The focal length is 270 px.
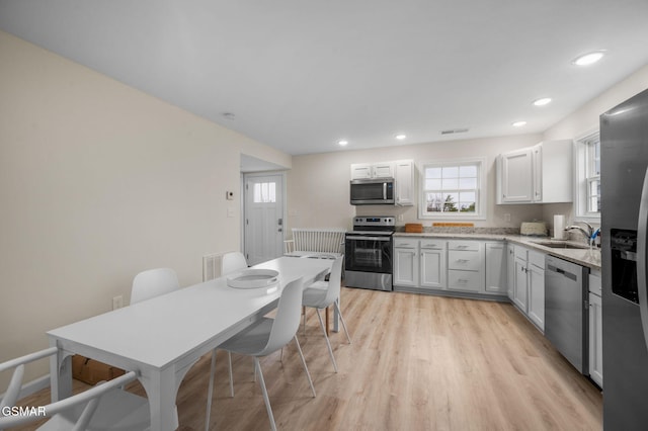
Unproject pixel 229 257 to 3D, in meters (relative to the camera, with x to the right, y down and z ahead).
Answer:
(-0.87, 0.39, 2.45)

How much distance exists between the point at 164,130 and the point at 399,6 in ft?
7.97

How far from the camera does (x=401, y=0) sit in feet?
4.65

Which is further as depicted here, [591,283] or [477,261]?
[477,261]

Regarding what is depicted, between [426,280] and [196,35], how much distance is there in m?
3.82

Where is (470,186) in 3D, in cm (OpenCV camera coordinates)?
(235, -46, 426)

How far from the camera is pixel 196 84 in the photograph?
236 centimetres

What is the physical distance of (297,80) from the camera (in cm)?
229

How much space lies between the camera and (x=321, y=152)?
504 cm

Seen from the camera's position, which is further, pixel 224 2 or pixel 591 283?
pixel 591 283

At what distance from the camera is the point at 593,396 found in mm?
1765

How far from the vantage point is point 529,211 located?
3.89 metres

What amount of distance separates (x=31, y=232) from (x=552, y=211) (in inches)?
209

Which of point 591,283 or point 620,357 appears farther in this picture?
point 591,283

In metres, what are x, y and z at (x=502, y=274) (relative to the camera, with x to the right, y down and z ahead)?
(2.36, 0.78, 3.51)

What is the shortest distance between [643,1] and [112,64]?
3387 millimetres

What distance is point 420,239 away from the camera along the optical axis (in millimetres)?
3912

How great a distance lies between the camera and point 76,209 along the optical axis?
79.7 inches

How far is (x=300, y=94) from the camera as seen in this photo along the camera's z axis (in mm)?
2578

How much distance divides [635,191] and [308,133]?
3322 mm

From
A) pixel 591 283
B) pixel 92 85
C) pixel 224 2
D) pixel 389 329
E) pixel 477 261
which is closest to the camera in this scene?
pixel 224 2

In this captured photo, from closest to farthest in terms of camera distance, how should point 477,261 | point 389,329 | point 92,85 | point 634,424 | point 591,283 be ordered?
point 634,424 < point 591,283 < point 92,85 < point 389,329 < point 477,261

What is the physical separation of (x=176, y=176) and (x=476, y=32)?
2910 mm
